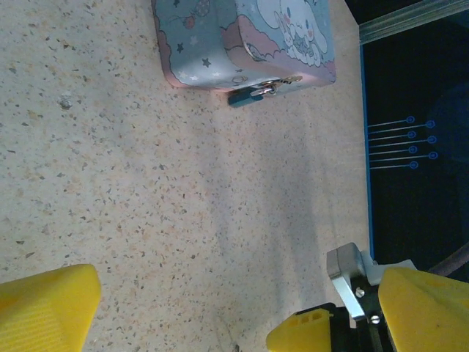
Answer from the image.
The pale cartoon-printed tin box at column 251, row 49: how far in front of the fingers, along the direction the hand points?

12.1 cm

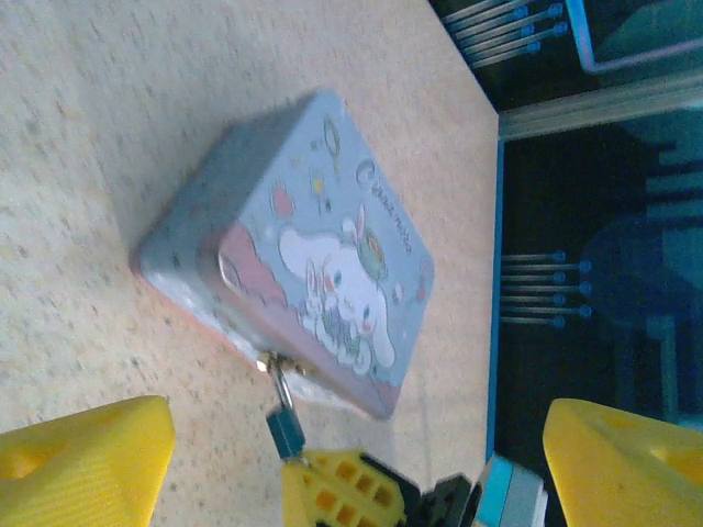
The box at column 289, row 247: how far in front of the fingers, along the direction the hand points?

11.8 cm

